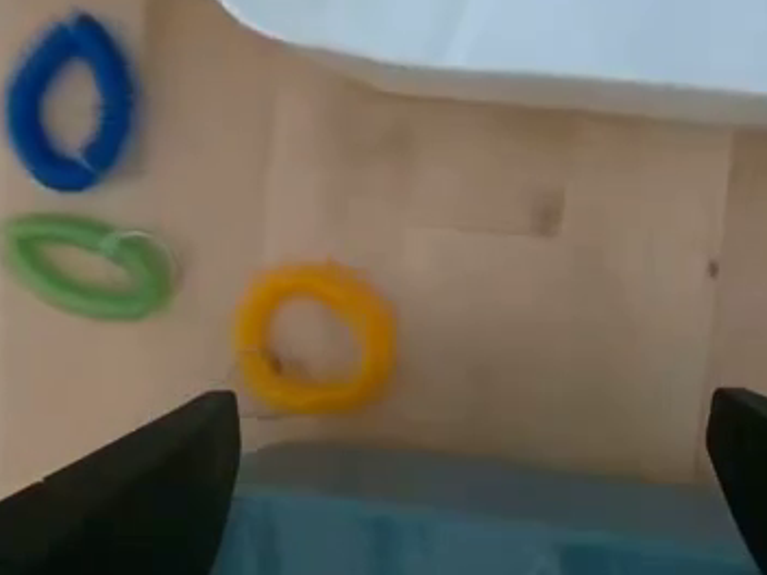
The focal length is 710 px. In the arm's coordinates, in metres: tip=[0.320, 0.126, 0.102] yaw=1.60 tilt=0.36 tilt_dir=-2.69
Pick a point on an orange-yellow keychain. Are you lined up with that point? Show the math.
Orange-yellow keychain: at (332, 284)
Going straight down, the gripper lands at: (492, 348)
Gap right in the picture ≈ -0.048 m
Gap up in the picture ≈ 0.019 m
Picture right, in the arm's axes = (cos(yaw), sin(yaw)) = (cos(1.60), sin(1.60)) = (-0.029, 1.000)
Picture up, in the arm's axes = (-sin(yaw), cos(yaw)) = (-1.000, -0.029)
Move = gap right × picture right + gap up × picture up = -0.048 × (-0.029, 1.000) + 0.019 × (-1.000, -0.029) = (-0.018, -0.049) m
New position = tip + move = (0.320, 0.126) + (-0.018, -0.049) = (0.302, 0.077) m
Distance to move = √((-0.018)² + (-0.049)²) = 0.052 m
Lined up (within 0.02 m)? 0.052 ≥ 0.02, so no
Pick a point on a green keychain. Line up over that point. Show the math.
Green keychain: at (114, 303)
Going straight down, the gripper lands at: (492, 348)
Gap right in the picture ≈ -0.120 m
Gap up in the picture ≈ 0.013 m
Picture right, in the arm's axes = (cos(yaw), sin(yaw)) = (cos(1.60), sin(1.60)) = (-0.029, 1.000)
Picture up, in the arm's axes = (-sin(yaw), cos(yaw)) = (-1.000, -0.029)
Move = gap right × picture right + gap up × picture up = -0.120 × (-0.029, 1.000) + 0.013 × (-1.000, -0.029) = (-0.010, -0.120) m
New position = tip + move = (0.320, 0.126) + (-0.010, -0.120) = (0.310, 0.006) m
Distance to move = √((-0.010)² + (-0.120)²) = 0.120 m
Lined up already (within 0.02 m)? 0.120 ≥ 0.02, so no
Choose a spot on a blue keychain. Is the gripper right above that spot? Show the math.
Blue keychain: at (79, 40)
Going straight down, the gripper lands at: (492, 348)
Gap right in the picture ≈ -0.130 m
Gap up in the picture ≈ 0.099 m
Picture right, in the arm's axes = (cos(yaw), sin(yaw)) = (cos(1.60), sin(1.60)) = (-0.029, 1.000)
Picture up, in the arm's axes = (-sin(yaw), cos(yaw)) = (-1.000, -0.029)
Move = gap right × picture right + gap up × picture up = -0.130 × (-0.029, 1.000) + 0.099 × (-1.000, -0.029) = (-0.095, -0.133) m
New position = tip + move = (0.320, 0.126) + (-0.095, -0.133) = (0.225, -0.007) m
Distance to move = √((-0.095)² + (-0.133)²) = 0.163 m
Lined up (within 0.02 m)? 0.163 ≥ 0.02, so no
